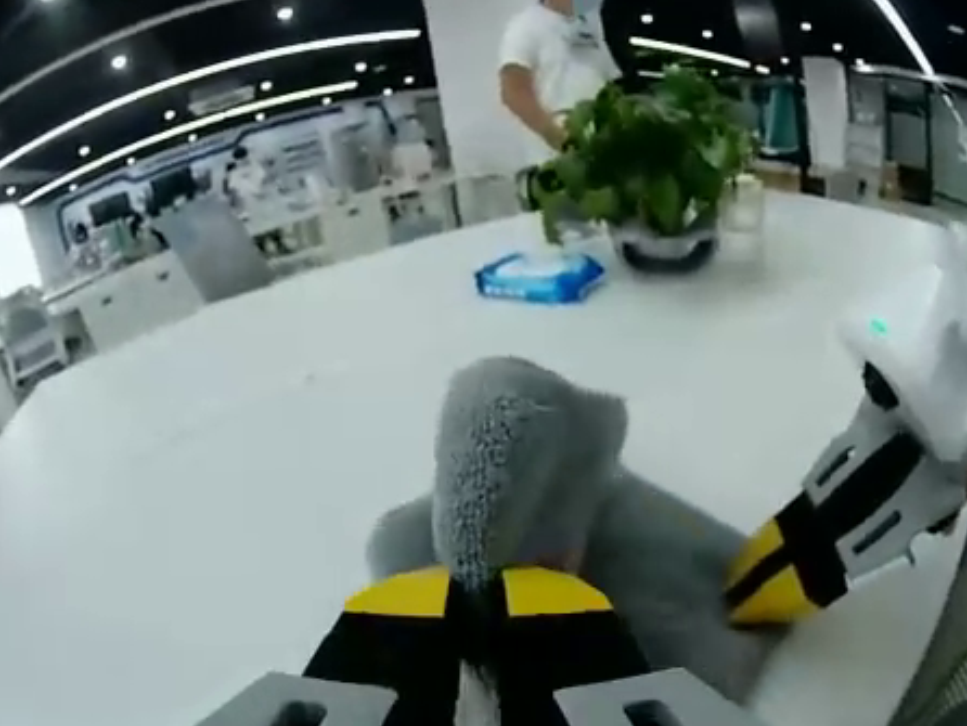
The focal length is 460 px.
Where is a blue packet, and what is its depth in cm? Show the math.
Location: (540, 274)
Edge pixels: (475, 276), (603, 276)
Apparent span = 603 - 475 = 128 px
Actual span ~ 18.7 cm
Distance from the camera = focal length * actual span / apparent span = 460 * 18.7 / 128 = 67.2 cm
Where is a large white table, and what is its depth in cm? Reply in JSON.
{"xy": [189, 497], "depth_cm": 35.2}
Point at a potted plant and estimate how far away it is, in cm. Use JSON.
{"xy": [655, 161], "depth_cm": 53.8}
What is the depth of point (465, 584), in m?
0.10
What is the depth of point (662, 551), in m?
0.23
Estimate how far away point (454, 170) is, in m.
3.31
